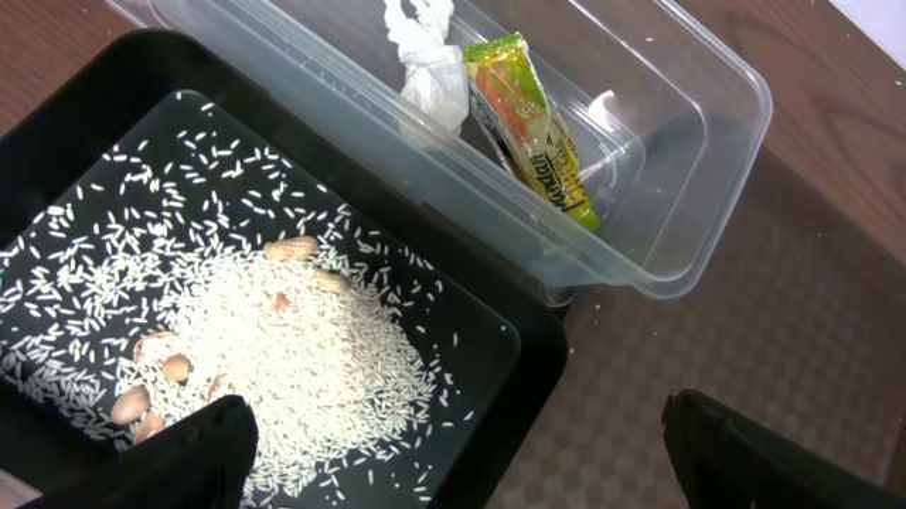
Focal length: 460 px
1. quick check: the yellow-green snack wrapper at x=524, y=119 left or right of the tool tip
right
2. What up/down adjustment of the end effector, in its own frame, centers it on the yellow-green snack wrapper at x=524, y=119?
24 millimetres up
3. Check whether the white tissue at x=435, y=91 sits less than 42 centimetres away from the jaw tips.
yes
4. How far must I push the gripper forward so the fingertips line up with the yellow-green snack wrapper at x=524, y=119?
roughly 214 millimetres
